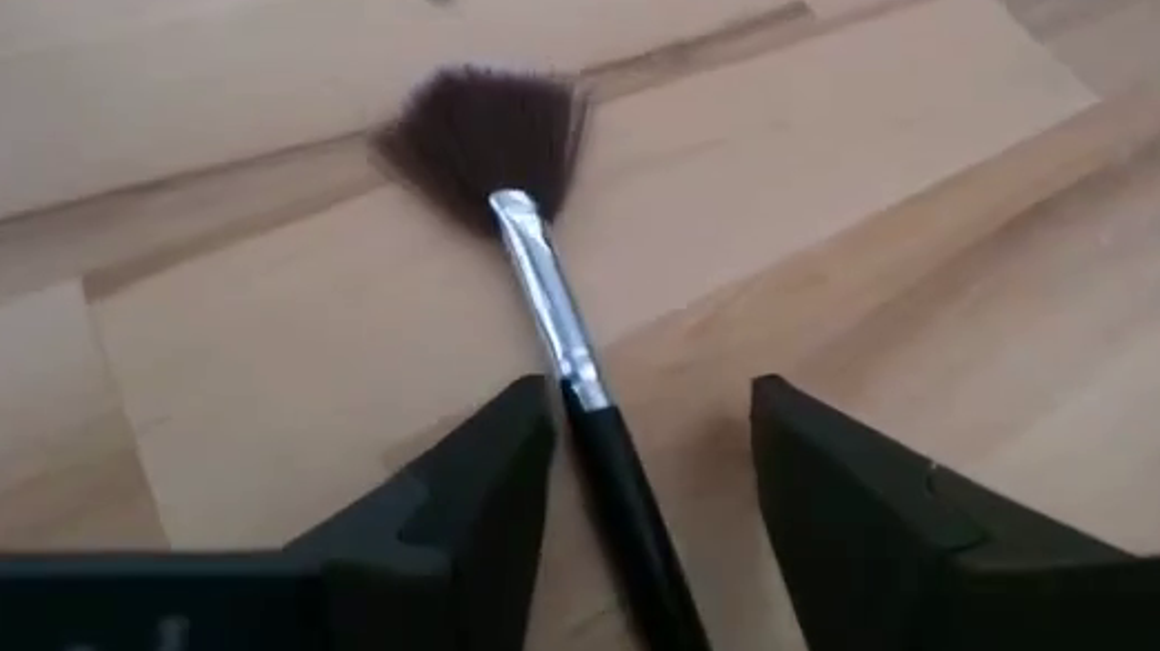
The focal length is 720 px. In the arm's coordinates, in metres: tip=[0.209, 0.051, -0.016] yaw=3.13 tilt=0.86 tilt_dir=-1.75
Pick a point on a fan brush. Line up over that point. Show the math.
Fan brush: at (534, 283)
Going straight down, the gripper lands at: (648, 419)
Error right in the image ~ -0.019 m
Error up in the image ~ 0.019 m
Image right, in the arm's axes = (cos(yaw), sin(yaw)) = (cos(3.13), sin(3.13)) = (-1.000, 0.012)
Image up, in the arm's axes = (-sin(yaw), cos(yaw)) = (-0.012, -1.000)
Move = error right * image right + error up * image up = -0.019 * (-1.000, 0.012) + 0.019 * (-0.012, -1.000) = (0.019, -0.019) m
New position = tip + move = (0.209, 0.051) + (0.019, -0.019) = (0.228, 0.032) m
Length of the move = sqrt(0.019**2 + (-0.019)**2) = 0.027 m
Already lined up (within 0.02 m)? 0.027 >= 0.02, so no
